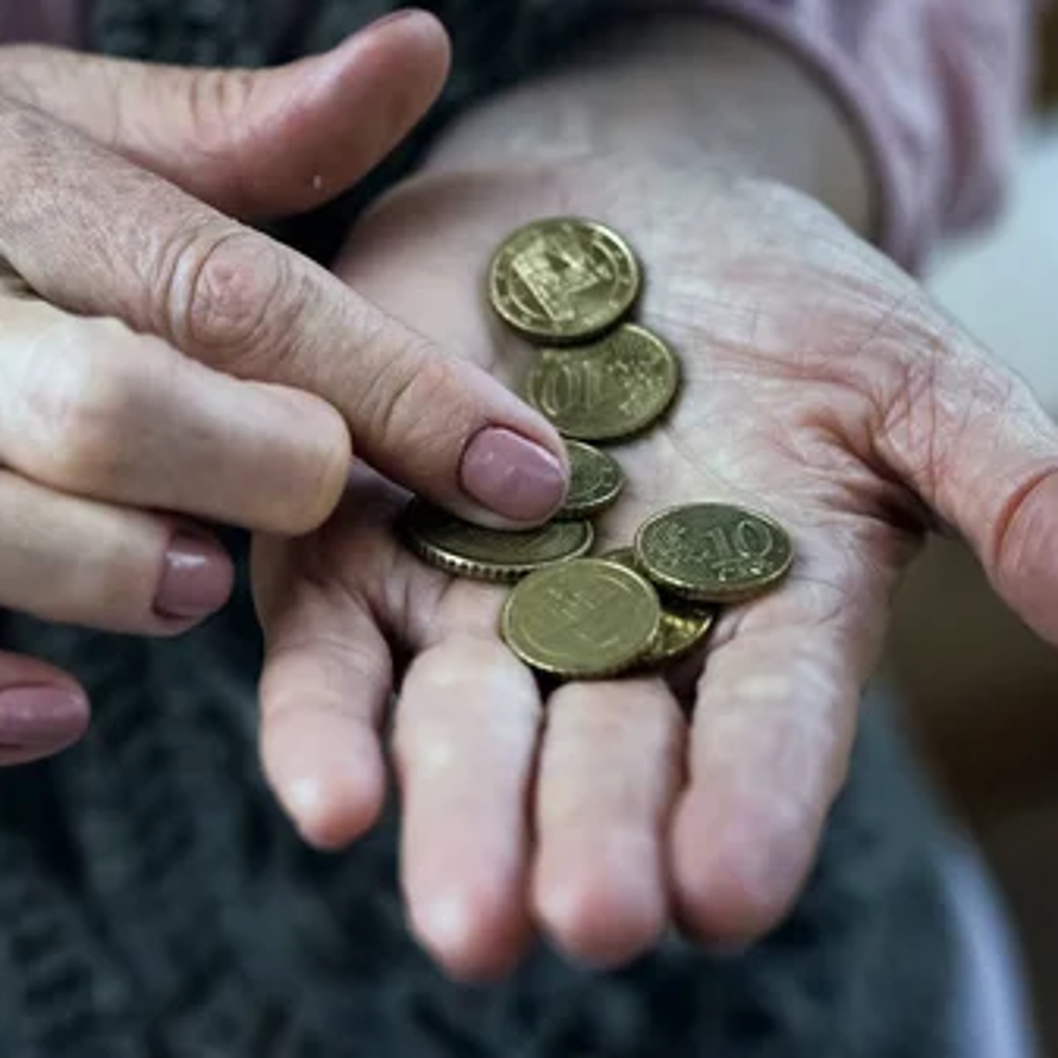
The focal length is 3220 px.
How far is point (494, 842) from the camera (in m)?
0.363
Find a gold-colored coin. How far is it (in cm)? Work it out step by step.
Pixel: (488, 544)
Opposite edges: (400, 535), (585, 550)
Span in the image = √((585 - 400)² + (550 - 535)²) = 186 px
Physical span ≈ 2.4 cm
Depth = focal length · physical span / span in the image = 3220 · 2.4 / 186 = 41.5 cm
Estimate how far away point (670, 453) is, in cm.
43.4
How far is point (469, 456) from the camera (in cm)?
40.6
